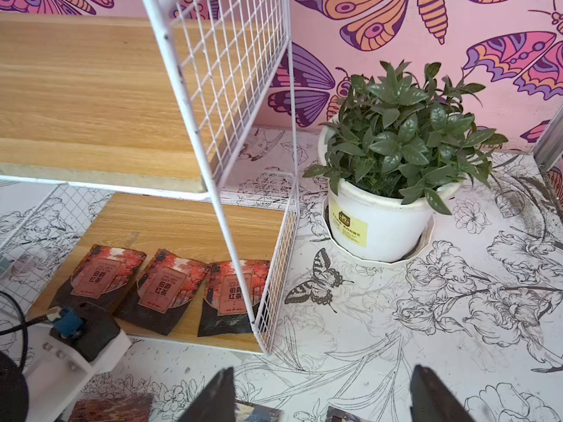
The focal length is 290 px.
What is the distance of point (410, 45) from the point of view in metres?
0.457

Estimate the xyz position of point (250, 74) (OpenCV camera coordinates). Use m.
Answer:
(-0.018, -0.083, 0.199)

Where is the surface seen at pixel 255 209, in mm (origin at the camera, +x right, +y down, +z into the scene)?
(-35, -1, 460)

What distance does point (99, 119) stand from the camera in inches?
7.66

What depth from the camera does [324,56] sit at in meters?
0.507

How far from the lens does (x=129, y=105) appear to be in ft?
0.659

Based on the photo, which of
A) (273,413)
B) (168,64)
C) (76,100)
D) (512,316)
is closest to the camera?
(168,64)

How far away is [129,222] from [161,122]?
323mm

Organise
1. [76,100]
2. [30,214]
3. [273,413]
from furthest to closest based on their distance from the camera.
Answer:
[30,214]
[273,413]
[76,100]

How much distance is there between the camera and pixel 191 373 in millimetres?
340

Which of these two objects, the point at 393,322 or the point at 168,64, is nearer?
the point at 168,64

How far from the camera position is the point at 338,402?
300mm

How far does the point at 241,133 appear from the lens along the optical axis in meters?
0.184

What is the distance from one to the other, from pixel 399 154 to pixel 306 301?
0.698 feet

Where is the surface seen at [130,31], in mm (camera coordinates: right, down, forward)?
(-126, -143, 278)

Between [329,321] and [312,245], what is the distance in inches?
4.17

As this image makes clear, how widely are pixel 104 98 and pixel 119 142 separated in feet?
0.163

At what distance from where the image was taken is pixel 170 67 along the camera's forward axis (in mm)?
106

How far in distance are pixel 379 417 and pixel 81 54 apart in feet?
1.322

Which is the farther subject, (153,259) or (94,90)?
(153,259)

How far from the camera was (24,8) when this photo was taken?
594 mm

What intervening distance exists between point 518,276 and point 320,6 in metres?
0.471

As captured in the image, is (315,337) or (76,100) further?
(315,337)
